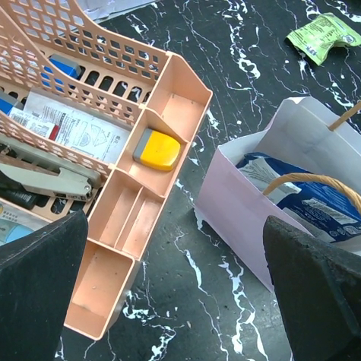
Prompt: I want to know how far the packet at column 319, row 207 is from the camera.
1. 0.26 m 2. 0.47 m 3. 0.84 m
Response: 1.

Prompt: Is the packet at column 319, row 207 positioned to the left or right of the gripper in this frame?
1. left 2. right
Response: 2.

